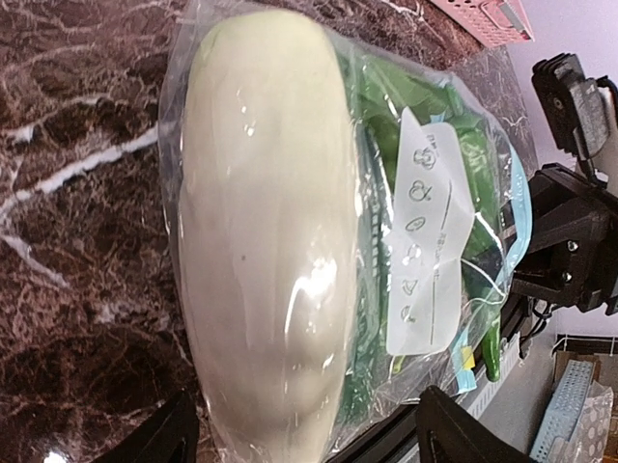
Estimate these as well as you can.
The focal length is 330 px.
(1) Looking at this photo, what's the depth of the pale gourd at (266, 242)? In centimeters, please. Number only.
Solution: 9.7
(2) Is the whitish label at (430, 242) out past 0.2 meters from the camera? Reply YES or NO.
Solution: NO.
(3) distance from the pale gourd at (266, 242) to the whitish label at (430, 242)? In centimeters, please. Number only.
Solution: 7.1
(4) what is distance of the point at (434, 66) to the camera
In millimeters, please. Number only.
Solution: 286
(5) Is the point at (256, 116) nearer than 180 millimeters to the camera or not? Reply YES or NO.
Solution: YES.
